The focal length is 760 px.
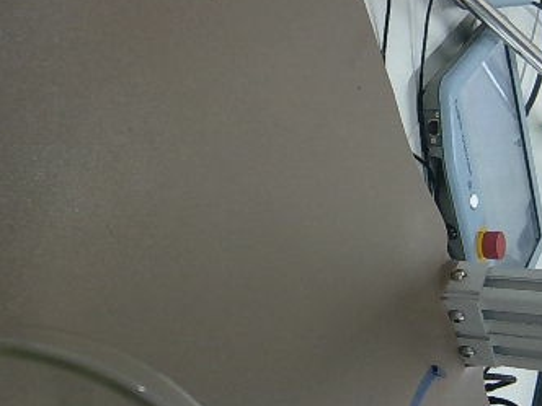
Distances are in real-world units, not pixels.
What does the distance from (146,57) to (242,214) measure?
3.14 inches

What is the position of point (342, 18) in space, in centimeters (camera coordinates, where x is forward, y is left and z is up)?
(37.9, -3.5, 9.2)

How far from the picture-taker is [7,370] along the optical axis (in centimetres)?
21.3

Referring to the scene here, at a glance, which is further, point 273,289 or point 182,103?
point 273,289

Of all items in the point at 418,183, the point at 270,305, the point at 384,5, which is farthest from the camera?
the point at 384,5

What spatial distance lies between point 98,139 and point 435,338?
299 millimetres

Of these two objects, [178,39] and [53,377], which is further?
[178,39]

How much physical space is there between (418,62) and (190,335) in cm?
51.5

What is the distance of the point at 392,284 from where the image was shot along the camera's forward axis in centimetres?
42.7

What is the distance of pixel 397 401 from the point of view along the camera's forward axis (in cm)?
43.4

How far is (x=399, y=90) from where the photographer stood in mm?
696

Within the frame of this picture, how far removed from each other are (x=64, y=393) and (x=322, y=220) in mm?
168

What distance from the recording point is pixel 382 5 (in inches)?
26.27

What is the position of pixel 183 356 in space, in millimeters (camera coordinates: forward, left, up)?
(279, 32, -57)

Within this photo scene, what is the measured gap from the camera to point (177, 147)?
0.906 feet

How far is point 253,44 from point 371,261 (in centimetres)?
14.5

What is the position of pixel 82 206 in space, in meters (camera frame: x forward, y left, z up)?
(0.238, 0.060, -0.001)

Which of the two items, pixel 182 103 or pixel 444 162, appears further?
pixel 444 162

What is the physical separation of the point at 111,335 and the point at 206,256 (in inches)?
2.20

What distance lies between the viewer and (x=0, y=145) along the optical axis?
0.695 feet

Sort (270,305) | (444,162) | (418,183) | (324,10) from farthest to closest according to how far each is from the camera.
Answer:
(444,162)
(418,183)
(324,10)
(270,305)

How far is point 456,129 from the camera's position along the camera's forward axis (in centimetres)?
72.2

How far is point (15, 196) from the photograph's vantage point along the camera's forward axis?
21.6 cm
